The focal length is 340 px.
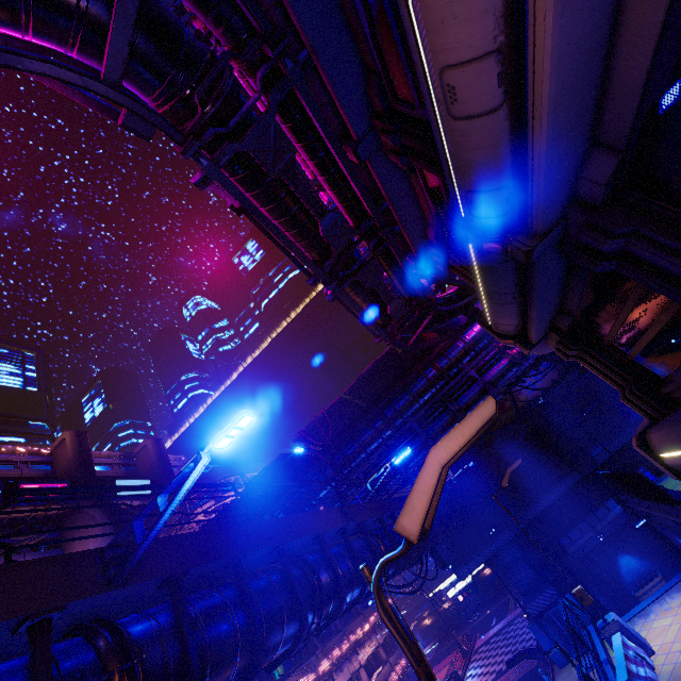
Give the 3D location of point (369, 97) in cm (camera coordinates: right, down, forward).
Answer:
(61, -511, 716)

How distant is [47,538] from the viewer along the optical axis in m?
49.4

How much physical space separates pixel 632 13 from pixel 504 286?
185 inches

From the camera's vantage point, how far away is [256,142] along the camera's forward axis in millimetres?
6293

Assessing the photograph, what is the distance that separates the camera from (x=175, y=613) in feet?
18.5

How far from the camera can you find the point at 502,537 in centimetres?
2764

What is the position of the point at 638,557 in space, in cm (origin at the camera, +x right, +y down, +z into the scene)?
(2091, 1517, 2386)

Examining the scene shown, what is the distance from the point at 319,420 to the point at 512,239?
692 inches

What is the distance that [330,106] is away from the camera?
738cm

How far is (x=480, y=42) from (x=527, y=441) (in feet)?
108

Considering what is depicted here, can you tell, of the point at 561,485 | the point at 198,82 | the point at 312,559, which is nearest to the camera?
the point at 198,82

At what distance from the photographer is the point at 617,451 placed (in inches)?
1091

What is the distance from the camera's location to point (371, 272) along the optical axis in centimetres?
1060

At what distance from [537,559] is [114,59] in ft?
122

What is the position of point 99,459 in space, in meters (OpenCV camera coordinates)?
(-46.36, 22.82, 65.50)

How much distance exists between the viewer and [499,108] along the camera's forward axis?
3689mm

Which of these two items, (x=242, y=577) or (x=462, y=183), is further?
(x=242, y=577)

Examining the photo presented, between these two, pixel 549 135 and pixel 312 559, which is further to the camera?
pixel 312 559

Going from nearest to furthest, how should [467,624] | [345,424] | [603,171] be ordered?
1. [603,171]
2. [345,424]
3. [467,624]

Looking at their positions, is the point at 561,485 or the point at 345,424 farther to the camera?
the point at 561,485

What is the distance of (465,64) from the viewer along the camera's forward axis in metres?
3.33

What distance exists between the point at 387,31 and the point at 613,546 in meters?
33.5

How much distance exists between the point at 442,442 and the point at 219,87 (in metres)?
6.57
